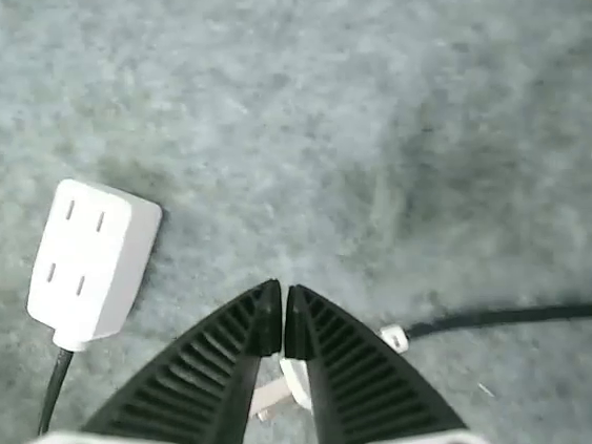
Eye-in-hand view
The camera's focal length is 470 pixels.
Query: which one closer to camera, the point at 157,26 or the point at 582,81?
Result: The point at 582,81
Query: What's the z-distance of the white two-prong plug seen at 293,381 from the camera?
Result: 15.9 cm
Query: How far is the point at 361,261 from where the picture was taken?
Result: 15.3 cm
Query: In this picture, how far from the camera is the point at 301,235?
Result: 15.8 cm
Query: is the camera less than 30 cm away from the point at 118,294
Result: Yes
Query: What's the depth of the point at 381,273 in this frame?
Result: 15.1 cm
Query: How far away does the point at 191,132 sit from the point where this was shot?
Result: 16.6 cm
